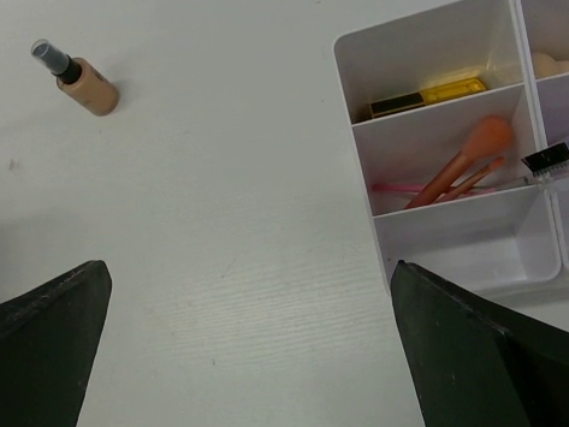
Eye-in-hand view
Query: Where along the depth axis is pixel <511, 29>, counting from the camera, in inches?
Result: 10.1 in
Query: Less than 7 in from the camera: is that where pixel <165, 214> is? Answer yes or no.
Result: No
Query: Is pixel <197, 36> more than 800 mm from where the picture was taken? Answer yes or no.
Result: No
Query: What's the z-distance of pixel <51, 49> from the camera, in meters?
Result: 0.384 m
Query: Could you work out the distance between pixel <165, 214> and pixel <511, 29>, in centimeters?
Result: 29.5 cm
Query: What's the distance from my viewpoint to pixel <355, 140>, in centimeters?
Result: 28.6 cm
